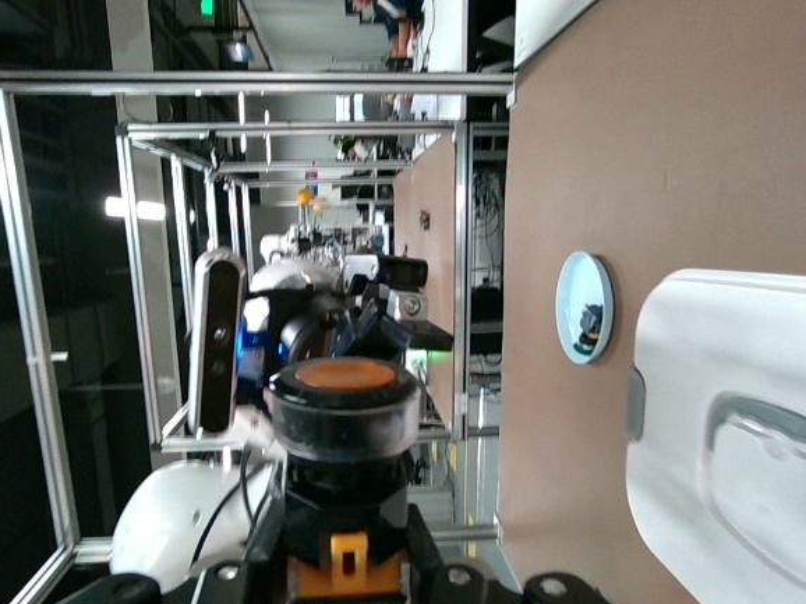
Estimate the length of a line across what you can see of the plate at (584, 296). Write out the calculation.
Physical size ≈ 17.8 cm
Edges: (584, 253), (584, 363)
Size in pixels = 363 - 253 = 110 px
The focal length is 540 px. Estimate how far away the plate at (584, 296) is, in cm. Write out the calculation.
Distance = focal length × physical size / size in pixels = 540 × 17.8 / 110 = 87.4 cm
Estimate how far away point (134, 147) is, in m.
1.93
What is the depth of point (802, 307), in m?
0.29
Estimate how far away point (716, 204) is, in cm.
57.6
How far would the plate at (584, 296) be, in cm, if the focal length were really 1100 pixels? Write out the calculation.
Distance = focal length × physical size / size in pixels = 1100 × 17.8 / 110 = 178.0 cm
